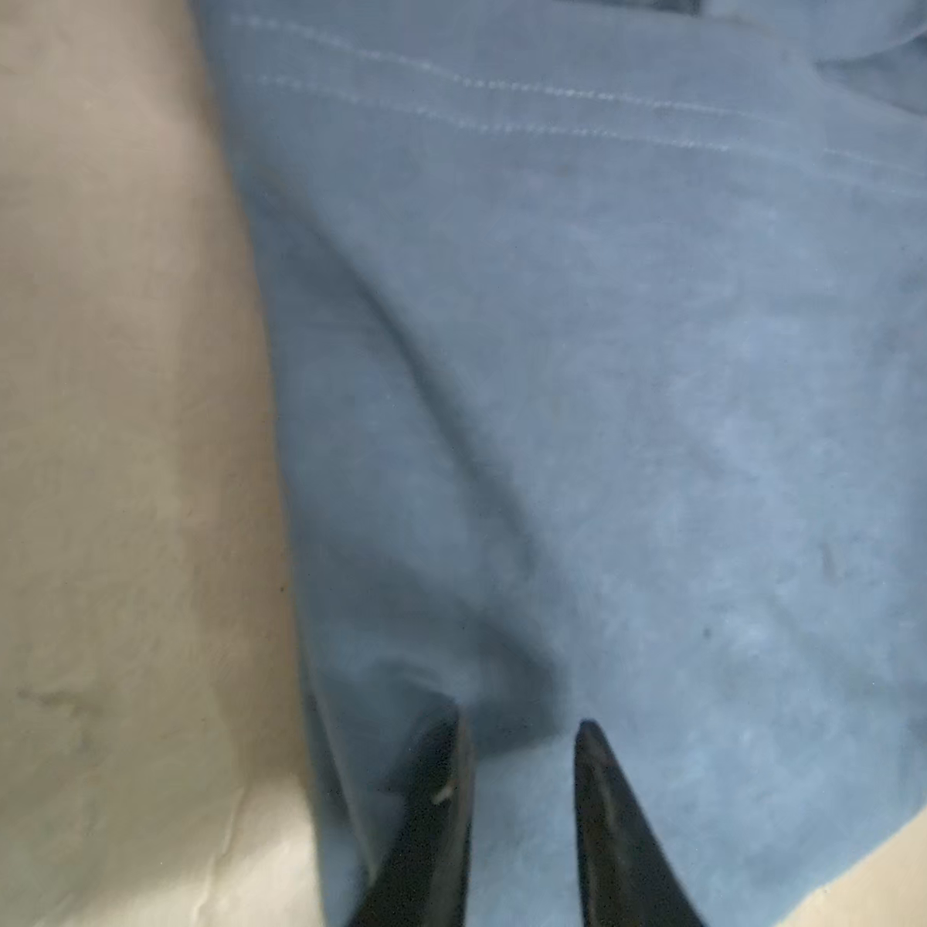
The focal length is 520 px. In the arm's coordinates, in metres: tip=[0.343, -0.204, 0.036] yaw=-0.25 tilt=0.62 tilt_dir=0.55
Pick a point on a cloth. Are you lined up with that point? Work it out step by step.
Cloth: pixel (632, 242)
Where the gripper would land if it went straight down: (504, 729)
Offset right in the image ≈ 0.021 m
Offset up in the image ≈ 0.086 m
Image right, in the arm's axes = (cos(yaw), sin(yaw)) = (cos(-0.25), sin(-0.25)) = (0.969, -0.247)
Image up, in the arm's axes = (-sin(yaw), cos(yaw)) = (0.247, 0.969)
Move = offset right × image right + offset up × image up = 0.021 × (0.969, -0.247) + 0.086 × (0.247, 0.969) = (0.042, 0.078) m
Goal = tip + move = (0.343, -0.204) + (0.042, 0.078) = (0.385, -0.126) m
Length of the move = √(0.042² + 0.078²) = 0.089 m
Lined up (within 0.02 m)? 0.089 ≥ 0.02, so no
